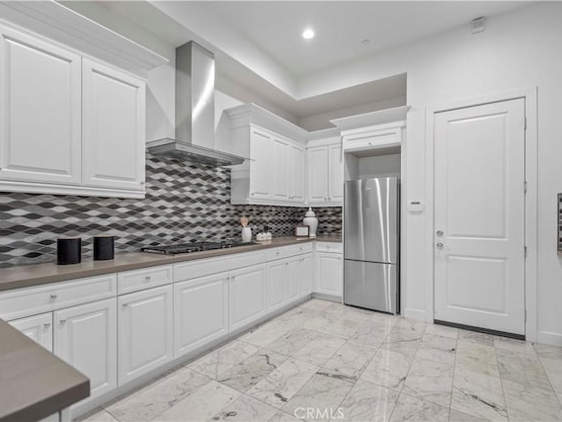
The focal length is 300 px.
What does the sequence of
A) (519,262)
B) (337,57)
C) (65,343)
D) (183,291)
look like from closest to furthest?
(65,343)
(183,291)
(519,262)
(337,57)

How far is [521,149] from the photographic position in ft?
9.59

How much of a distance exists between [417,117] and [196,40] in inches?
100

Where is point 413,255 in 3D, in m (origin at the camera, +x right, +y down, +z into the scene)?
(1.55, 0.52, 3.50)

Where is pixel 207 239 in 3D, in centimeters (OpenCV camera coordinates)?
(-82, 32, 345)

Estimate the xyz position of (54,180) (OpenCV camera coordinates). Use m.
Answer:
(-1.43, -0.19, 1.96)

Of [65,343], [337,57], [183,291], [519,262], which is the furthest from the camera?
[337,57]

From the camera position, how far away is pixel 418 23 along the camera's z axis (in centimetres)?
323

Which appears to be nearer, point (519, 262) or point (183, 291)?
point (183, 291)

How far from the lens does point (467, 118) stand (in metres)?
3.18

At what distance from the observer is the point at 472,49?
10.5ft

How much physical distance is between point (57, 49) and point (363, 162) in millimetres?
3691

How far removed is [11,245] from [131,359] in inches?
43.0

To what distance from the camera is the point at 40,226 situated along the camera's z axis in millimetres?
2178

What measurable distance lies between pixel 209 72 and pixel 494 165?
3081 mm

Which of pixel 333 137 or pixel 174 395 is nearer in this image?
pixel 174 395

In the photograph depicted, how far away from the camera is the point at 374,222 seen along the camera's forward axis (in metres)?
3.74

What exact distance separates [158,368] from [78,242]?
1.07 meters

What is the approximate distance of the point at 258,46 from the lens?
3.67 meters

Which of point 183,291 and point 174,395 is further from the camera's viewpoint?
point 183,291

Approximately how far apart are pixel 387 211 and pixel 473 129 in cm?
124

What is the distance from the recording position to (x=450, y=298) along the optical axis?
328cm

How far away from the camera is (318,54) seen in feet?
12.7
